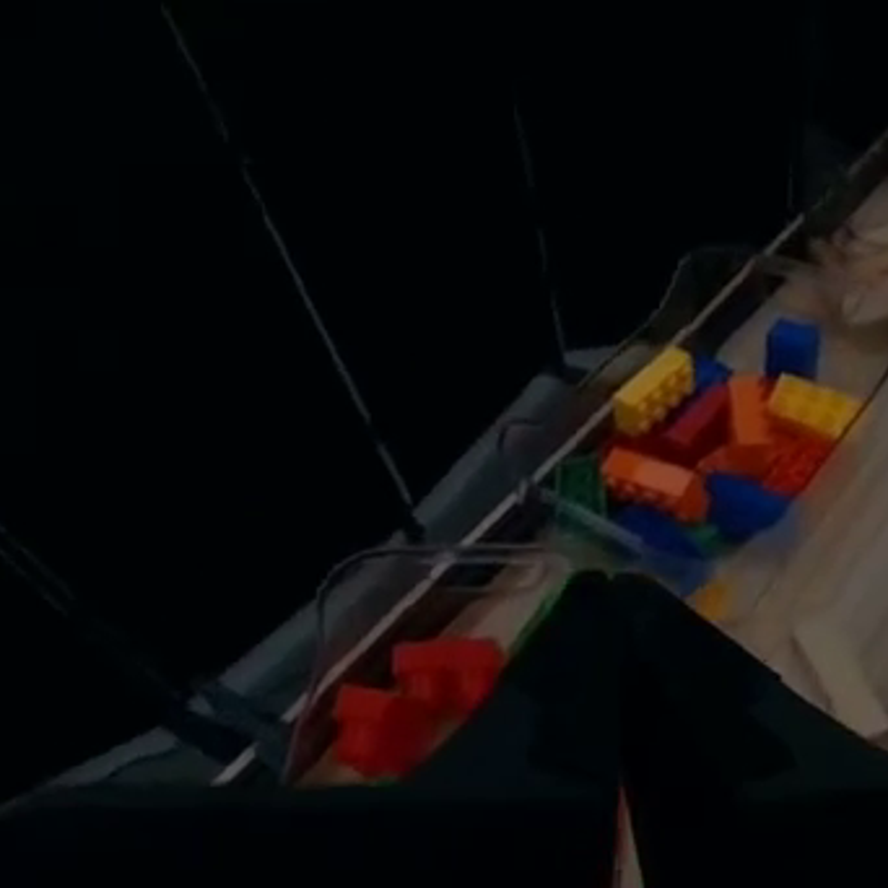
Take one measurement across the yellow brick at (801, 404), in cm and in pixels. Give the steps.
Physical size ~ 5.5 cm
Endpoints: (771, 393), (849, 422)
Size in pixels = sqrt((849 - 771)**2 + (422 - 393)**2) = 83 px
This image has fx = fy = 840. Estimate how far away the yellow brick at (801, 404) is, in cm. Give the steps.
Distance = focal length * physical size / size in pixels = 840 * 5.5 / 83 = 55.7 cm
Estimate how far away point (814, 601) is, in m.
0.527
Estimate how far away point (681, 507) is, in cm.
52.4
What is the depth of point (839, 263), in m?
0.707
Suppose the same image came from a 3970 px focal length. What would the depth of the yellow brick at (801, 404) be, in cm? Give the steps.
Distance = focal length * physical size / size in pixels = 3970 * 5.5 / 83 = 263.1 cm
